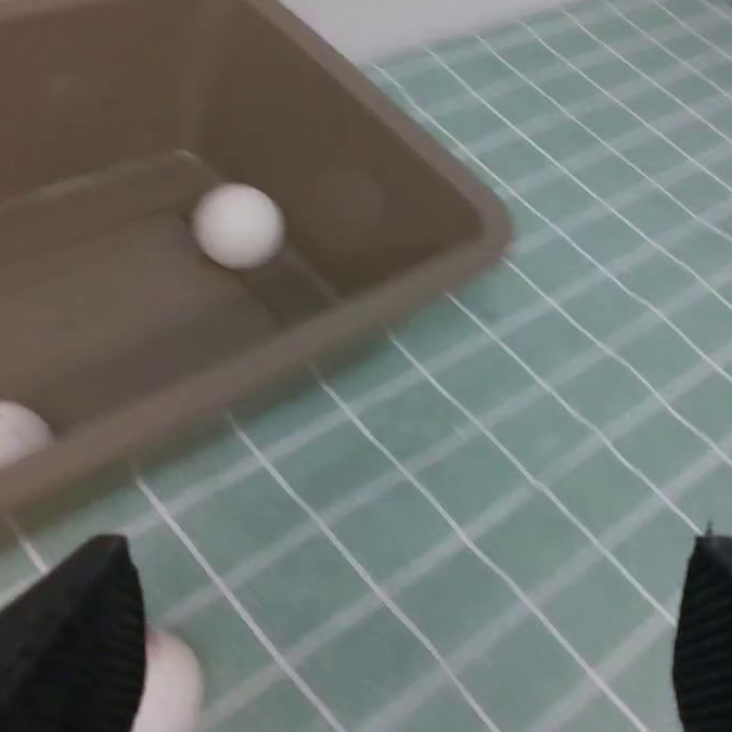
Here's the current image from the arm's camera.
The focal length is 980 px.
> Is the table tennis ball located at [240, 227] small enough across to fit a 60 millimetres opening? Reply YES or NO.
YES
